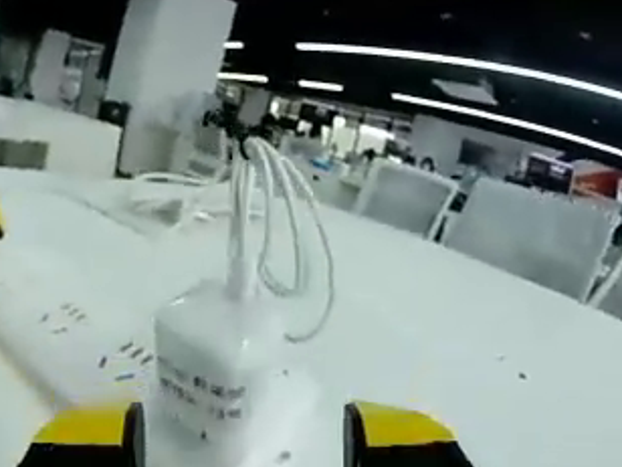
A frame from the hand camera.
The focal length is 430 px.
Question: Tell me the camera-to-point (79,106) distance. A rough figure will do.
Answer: Somewhere near 15 ft.

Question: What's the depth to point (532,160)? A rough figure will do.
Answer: Its depth is about 14 ft.

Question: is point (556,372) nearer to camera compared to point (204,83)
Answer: Yes

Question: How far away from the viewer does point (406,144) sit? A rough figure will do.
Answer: About 16 ft.

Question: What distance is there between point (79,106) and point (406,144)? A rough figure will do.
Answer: Roughly 13 ft.

